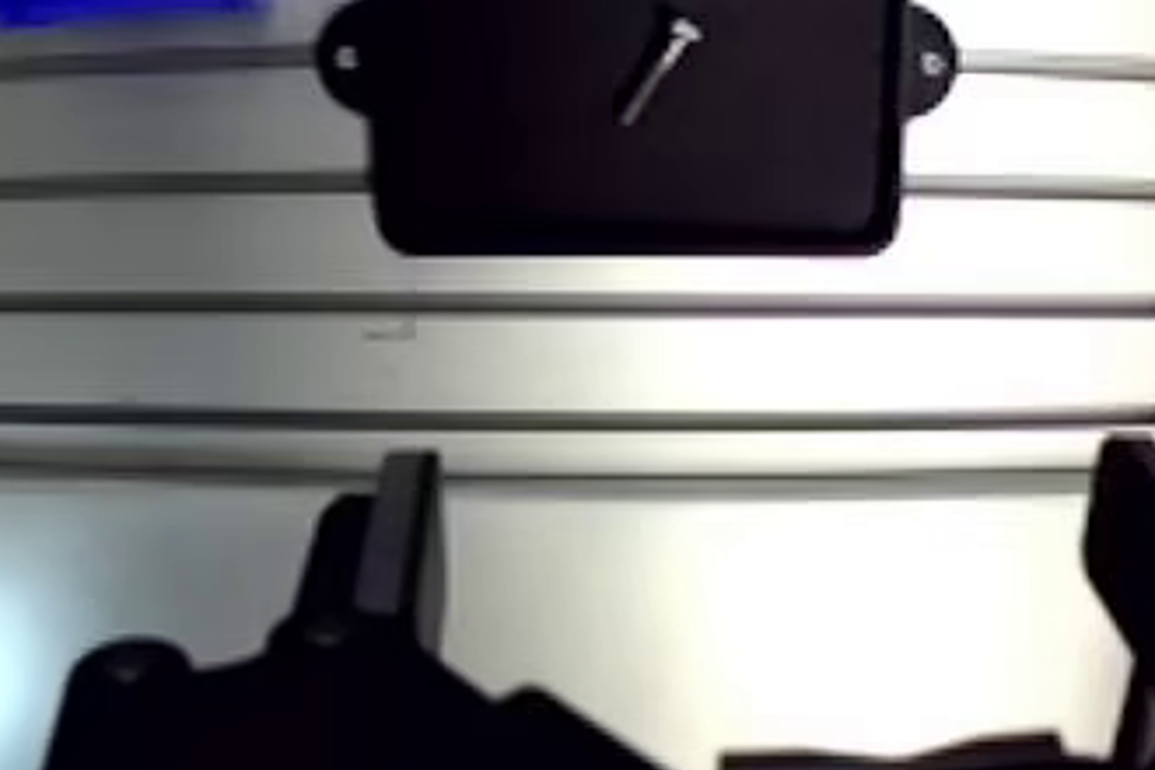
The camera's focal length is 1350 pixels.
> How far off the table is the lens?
roughly 51.0 cm
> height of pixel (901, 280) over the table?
roughly 0.0 cm
